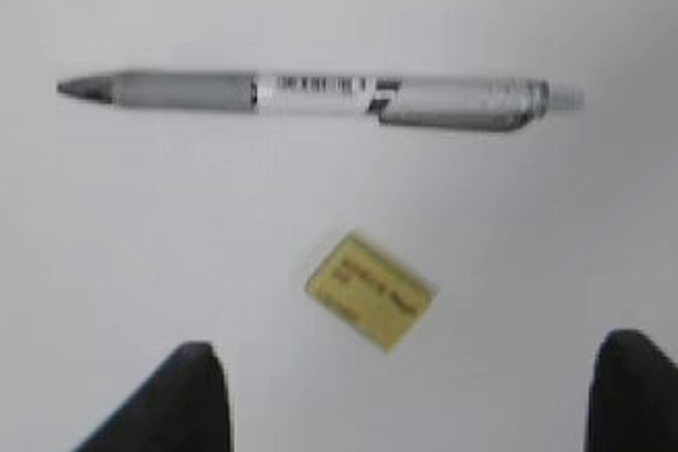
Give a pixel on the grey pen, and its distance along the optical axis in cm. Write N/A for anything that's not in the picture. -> x=320, y=94, 28.4 cm
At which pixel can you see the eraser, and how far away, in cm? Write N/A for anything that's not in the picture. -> x=374, y=293, 29.8 cm
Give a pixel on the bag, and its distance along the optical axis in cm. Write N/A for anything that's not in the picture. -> N/A
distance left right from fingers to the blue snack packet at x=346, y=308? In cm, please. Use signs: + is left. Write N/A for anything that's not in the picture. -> N/A
